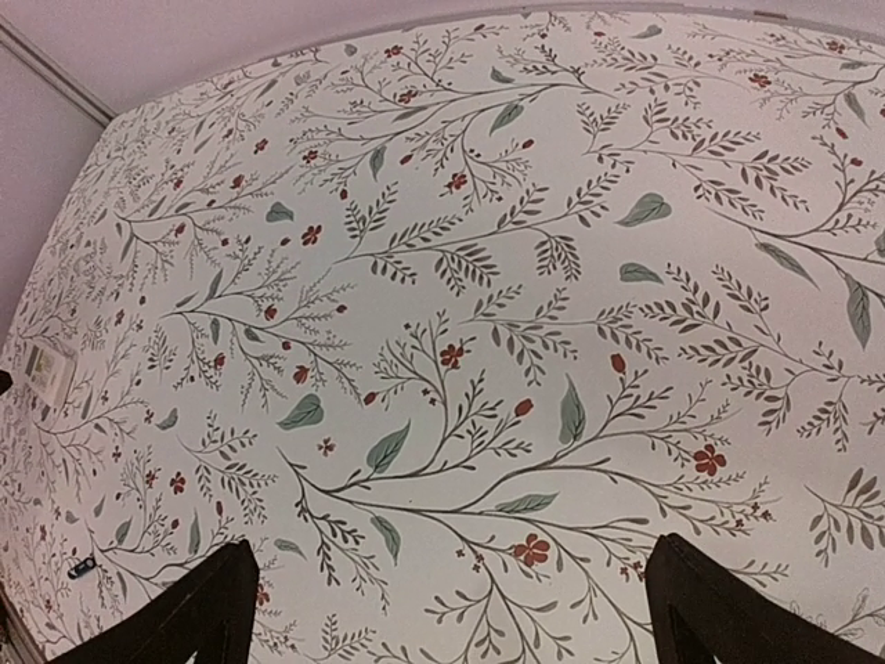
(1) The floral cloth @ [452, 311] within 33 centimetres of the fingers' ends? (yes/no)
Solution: yes
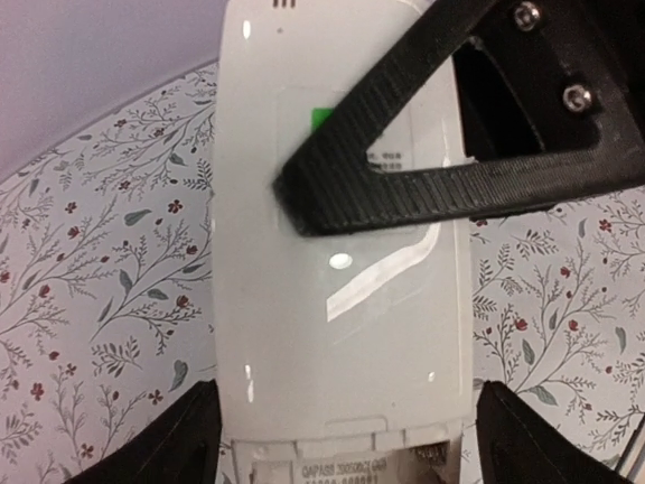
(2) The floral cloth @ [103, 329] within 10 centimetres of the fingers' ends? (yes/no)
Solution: no
